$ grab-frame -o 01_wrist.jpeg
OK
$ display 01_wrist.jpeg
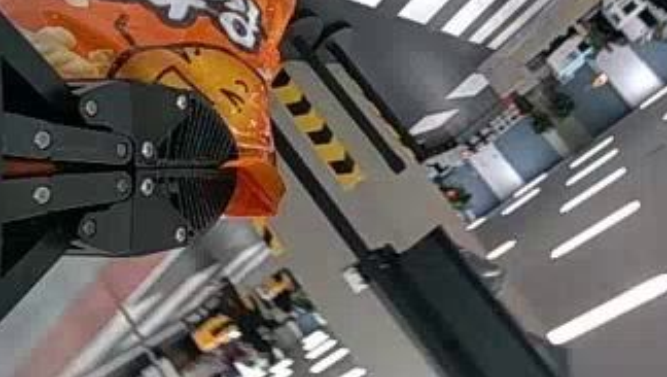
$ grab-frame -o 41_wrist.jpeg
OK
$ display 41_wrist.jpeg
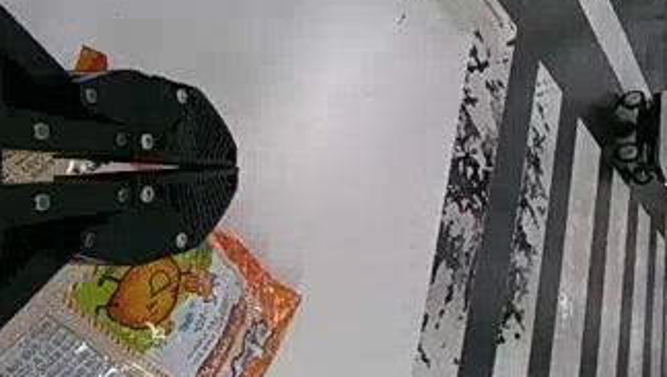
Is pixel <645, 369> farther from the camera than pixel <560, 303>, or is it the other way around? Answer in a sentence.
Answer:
Comparing pixel <645, 369> with pixel <560, 303>, the object at greater depth is pixel <645, 369>.
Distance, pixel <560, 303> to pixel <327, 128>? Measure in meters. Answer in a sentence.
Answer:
The real-world distance between pixel <560, 303> and pixel <327, 128> is approximately 2.86 meters.
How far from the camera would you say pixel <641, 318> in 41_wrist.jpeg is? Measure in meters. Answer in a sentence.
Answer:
Along the camera's viewing axis, pixel <641, 318> in 41_wrist.jpeg is 4.16 meters out.
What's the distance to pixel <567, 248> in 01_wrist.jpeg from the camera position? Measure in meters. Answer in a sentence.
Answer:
The scene depth at pixel <567, 248> in 01_wrist.jpeg is 5.67 meters.
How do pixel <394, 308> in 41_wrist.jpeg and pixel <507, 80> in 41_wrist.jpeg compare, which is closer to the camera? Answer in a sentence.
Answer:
Of the two, pixel <394, 308> in 41_wrist.jpeg and pixel <507, 80> in 41_wrist.jpeg, the one nearest the camera is pixel <394, 308> in 41_wrist.jpeg.
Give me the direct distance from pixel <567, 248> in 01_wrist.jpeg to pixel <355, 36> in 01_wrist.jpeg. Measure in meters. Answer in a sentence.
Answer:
Pixel <355, 36> in 01_wrist.jpeg lies at a distance from pixel <567, 248> in 01_wrist.jpeg of about 4.52 meters.
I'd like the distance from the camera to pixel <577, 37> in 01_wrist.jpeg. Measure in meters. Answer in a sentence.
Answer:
Along the camera's viewing axis, pixel <577, 37> in 01_wrist.jpeg is 7.27 meters out.
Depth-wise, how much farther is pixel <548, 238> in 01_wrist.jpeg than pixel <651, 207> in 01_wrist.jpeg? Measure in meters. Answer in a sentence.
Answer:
Pixel <548, 238> in 01_wrist.jpeg is farther from the camera than pixel <651, 207> in 01_wrist.jpeg by 1.91 meters.
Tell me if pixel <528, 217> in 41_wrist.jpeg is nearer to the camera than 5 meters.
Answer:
yes
